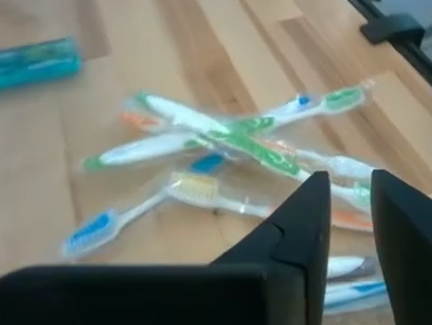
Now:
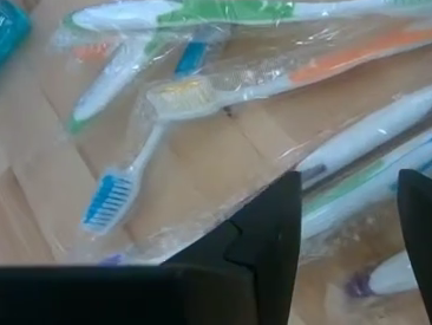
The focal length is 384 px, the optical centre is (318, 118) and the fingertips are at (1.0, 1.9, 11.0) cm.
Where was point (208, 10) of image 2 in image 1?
[243, 143]
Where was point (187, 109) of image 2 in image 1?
[190, 195]
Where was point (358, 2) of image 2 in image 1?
[339, 190]
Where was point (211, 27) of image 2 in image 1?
[238, 154]
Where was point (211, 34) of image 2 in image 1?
[233, 156]
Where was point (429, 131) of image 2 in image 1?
[351, 282]
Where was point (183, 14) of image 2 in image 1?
[226, 137]
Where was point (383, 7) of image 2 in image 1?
[352, 198]
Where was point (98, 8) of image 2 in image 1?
[169, 102]
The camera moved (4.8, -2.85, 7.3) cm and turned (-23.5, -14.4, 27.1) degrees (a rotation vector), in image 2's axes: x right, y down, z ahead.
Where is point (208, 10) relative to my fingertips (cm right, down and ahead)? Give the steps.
In image 1: (243, 143)
Lens distortion: small
With the camera's turn undone = (243, 143) rotated by (23.5, 14.4, -27.1) degrees = (319, -4)
Shift in x = 319 - 208 = 111 px
Pixels from centre = 319 - 318 = 1 px
Depth = (focal length · move right - pixels from centre · move ahead) / shift = (384 · 4.8 - 1 · 7.3) / 111 = (1843.2 - 7.3) / 111 = 1835.9 / 111 = 16.5 cm
Right of the camera = (x - centre x) · depth / focal length = (208 - 318) · 16.5 / 384 = -4.7 cm
Down from the camera = (y - centre y) · depth / focal length = (10 - 118) · 16.5 / 384 = -4.6 cm
Offset = (right, down, depth) - fingertips = (-4.7, -4.6, 16.5) - (1.0, 1.9, 11.0) = (-5.7, -6.5, 5.5) cm
Would closing now pinch that exact spot? no
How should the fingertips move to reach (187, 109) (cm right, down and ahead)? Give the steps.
In image 1: (190, 195)
Lens distortion: small
With the camera's turn undone = (190, 195) rotated by (23.5, 14.4, -27.1) degrees = (300, 66)
Shift in x = 300 - 187 = 113 px
Pixels from centre = 300 - 318 = -18 px
Depth = (focal length · move right - pixels from centre · move ahead) / shift = (384 · 4.8 - (-18) · 7.3) / 113 = (1843.2 - (-131.4)) / 113 = 1974.6 / 113 = 17.5 cm
Right of the camera = (x - centre x) · depth / focal length = (187 - 318) · 17.5 / 384 = -6.0 cm
Down from the camera = (y - centre y) · depth / focal length = (109 - 118) · 17.5 / 384 = -0.4 cm
Offset = (right, down, depth) - fingertips = (-6.0, -0.4, 17.5) - (1.0, 1.9, 11.0) = (-7.0, -2.3, 6.5) cm
Would closing now pinch that exact spot? no
